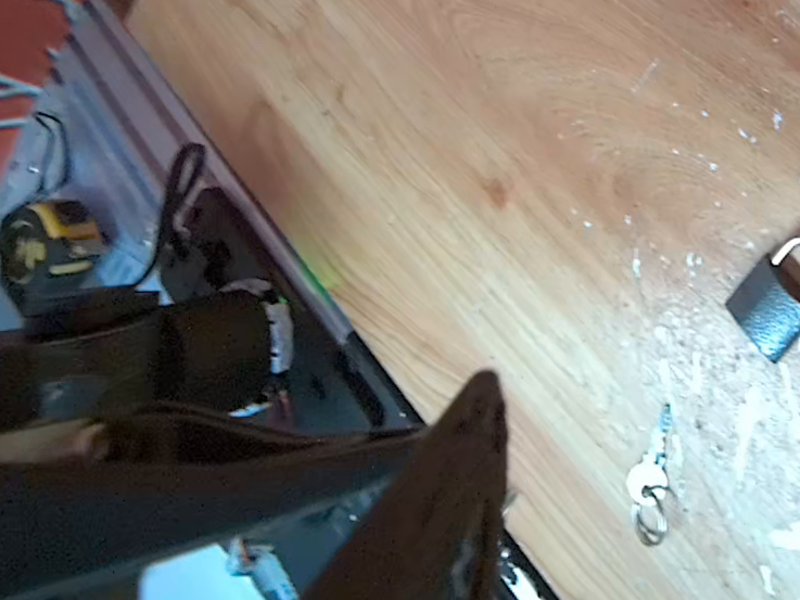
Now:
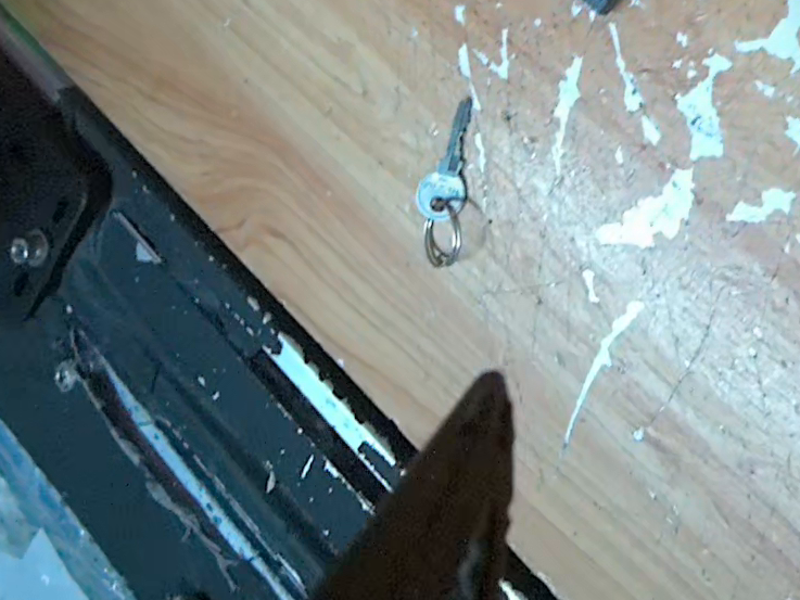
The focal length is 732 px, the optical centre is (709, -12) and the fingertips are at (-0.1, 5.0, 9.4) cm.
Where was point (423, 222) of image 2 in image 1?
[634, 503]
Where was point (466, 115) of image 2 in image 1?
[666, 418]
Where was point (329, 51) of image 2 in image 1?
[557, 345]
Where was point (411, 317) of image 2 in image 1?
[624, 578]
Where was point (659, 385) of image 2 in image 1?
out of view
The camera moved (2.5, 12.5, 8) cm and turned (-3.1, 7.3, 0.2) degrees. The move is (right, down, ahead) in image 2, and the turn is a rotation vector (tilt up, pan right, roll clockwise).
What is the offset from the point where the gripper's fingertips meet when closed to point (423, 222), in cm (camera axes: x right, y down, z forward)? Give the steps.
Same point in image 1: (634, 503)
Lens distortion: small, but non-square pixels can throw off triangulation
Depth ≈ 26.3 cm
Right of the camera ≈ -10.3 cm
Down from the camera ≈ 7.9 cm
From the fingertips = (right, down, depth) − fingertips = (-10.3, 7.9, 26.3) − (-0.1, 5.0, 9.4) = (-10.2, 2.9, 16.9) cm
Is that point where the fingertips would close? no
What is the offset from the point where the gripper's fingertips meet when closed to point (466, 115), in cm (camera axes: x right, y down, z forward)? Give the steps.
Same point in image 1: (666, 418)
Lens distortion: small, but non-square pixels can throw off triangulation
Depth ≈ 26.2 cm
Right of the camera ≈ -8.7 cm
Down from the camera ≈ 4.3 cm
From the fingertips = (right, down, depth) − fingertips = (-8.7, 4.3, 26.2) − (-0.1, 5.0, 9.4) = (-8.6, -0.7, 16.8) cm
Is that point where the fingertips would close? no
